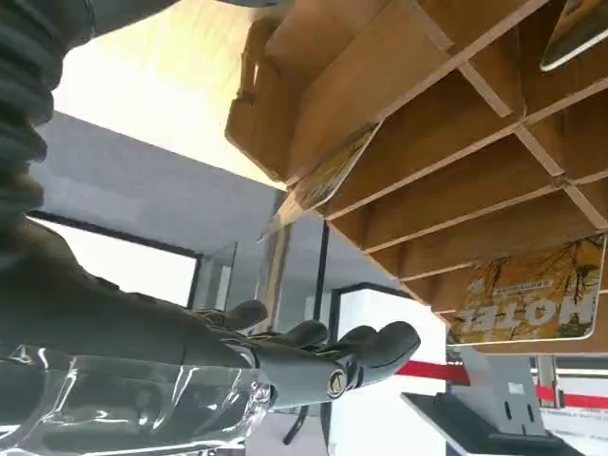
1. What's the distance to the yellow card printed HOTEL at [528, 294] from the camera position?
About 143 mm from the camera.
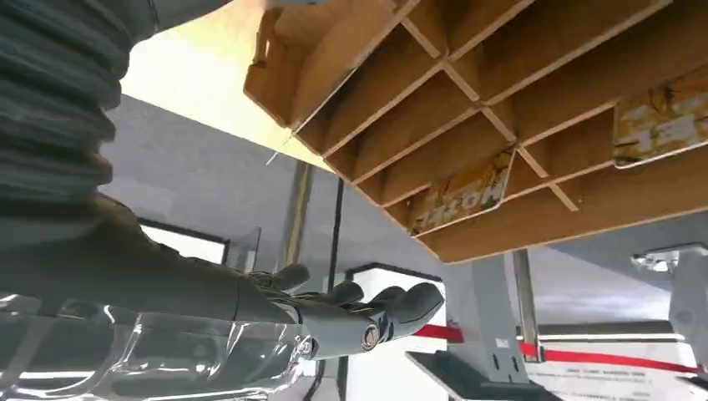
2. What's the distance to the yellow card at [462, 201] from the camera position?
About 174 mm from the camera.
